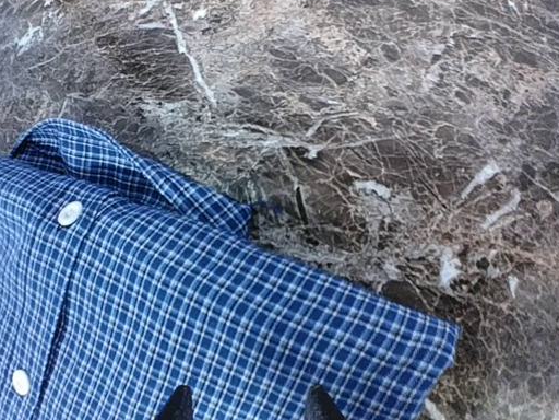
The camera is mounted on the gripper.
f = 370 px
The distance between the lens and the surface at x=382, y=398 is 10.9 centimeters.
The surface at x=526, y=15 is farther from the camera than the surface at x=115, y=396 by 2.4 centimeters.
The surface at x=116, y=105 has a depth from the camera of 19.2 centimeters.
